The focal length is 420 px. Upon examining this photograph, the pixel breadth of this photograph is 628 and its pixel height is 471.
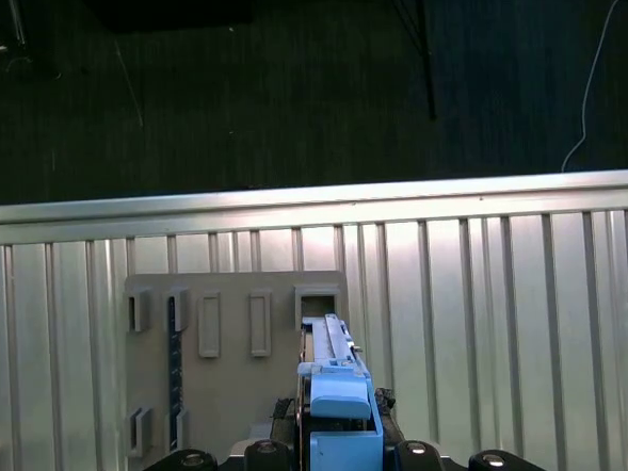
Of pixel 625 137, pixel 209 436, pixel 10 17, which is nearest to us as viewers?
pixel 209 436

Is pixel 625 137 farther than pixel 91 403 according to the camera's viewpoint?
Yes

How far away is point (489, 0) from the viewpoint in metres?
1.270

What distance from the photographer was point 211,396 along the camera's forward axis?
15.07 inches

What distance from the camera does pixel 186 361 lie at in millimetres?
383

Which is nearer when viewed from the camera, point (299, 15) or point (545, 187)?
point (545, 187)

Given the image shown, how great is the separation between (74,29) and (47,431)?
4.107 feet

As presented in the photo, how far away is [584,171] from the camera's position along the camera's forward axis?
1252 mm

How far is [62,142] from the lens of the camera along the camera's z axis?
1223 mm

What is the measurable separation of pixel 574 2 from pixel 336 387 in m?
1.577

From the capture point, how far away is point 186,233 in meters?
0.397

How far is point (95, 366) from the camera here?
391 mm

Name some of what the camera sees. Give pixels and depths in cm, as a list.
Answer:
- fixture plate (231, 342): 38.4 cm
- disk (336, 395): 12.3 cm

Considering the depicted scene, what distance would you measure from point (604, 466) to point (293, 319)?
0.324 meters

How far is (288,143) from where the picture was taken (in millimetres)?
1235

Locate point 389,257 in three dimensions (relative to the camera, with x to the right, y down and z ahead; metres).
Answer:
(0.071, 0.021, 0.400)

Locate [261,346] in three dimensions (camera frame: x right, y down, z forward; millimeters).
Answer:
(-47, 101, 381)

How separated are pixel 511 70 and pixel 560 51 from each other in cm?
16.2
